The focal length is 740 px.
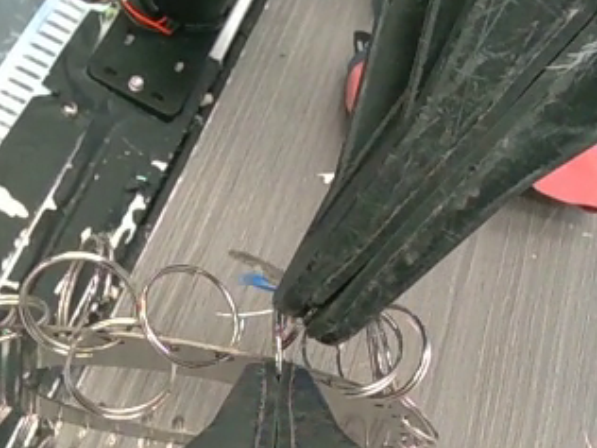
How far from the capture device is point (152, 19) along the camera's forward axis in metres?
0.547

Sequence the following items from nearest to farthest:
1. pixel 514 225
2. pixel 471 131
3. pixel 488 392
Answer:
pixel 471 131
pixel 488 392
pixel 514 225

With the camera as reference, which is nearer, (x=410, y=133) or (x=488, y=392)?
(x=410, y=133)

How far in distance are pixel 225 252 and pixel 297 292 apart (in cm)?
38.6

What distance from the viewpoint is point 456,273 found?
57.9cm

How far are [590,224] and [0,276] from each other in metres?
0.484

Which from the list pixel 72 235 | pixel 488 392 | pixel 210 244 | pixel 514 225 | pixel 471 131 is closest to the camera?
pixel 471 131

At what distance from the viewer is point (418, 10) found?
15.6 centimetres

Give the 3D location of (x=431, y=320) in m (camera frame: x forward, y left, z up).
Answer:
(0.554, -0.100, -0.073)

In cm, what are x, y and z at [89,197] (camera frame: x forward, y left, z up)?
(48.9, 13.7, 1.7)

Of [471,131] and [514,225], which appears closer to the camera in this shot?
[471,131]

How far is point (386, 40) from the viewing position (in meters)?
0.154

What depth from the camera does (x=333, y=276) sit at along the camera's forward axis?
0.123m

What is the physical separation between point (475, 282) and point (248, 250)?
0.187m

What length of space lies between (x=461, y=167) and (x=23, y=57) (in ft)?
1.514

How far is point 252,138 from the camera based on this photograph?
556mm

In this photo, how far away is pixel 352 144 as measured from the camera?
0.474 feet

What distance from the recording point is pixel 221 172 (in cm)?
53.6

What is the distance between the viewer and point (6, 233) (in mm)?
459

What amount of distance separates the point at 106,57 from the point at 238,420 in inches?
18.12

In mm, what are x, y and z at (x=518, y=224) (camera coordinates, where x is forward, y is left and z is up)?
(623, -183, -1)

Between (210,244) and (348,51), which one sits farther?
(348,51)
